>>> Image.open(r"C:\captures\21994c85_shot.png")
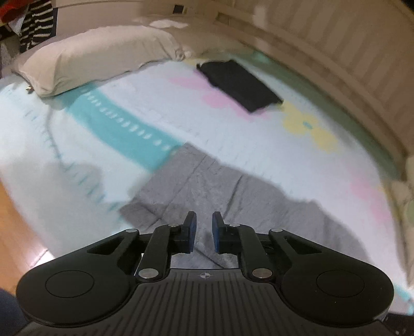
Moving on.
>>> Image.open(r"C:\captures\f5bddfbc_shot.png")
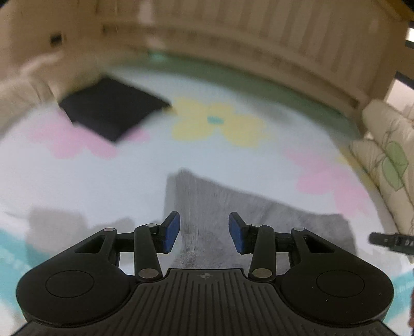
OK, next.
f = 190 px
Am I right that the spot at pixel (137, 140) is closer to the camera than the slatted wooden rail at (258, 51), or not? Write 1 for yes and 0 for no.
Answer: 1
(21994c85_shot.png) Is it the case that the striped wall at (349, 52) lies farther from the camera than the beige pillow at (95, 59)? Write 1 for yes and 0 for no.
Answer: 1
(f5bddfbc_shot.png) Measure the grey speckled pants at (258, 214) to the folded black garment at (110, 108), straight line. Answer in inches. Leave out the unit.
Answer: 13.8
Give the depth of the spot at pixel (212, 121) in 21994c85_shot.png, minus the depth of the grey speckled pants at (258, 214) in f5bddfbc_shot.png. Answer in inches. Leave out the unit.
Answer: 5.7
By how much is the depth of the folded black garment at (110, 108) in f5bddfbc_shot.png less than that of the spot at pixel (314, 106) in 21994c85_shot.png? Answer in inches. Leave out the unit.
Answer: 15.7
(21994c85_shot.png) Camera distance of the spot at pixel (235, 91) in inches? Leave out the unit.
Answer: 19.6
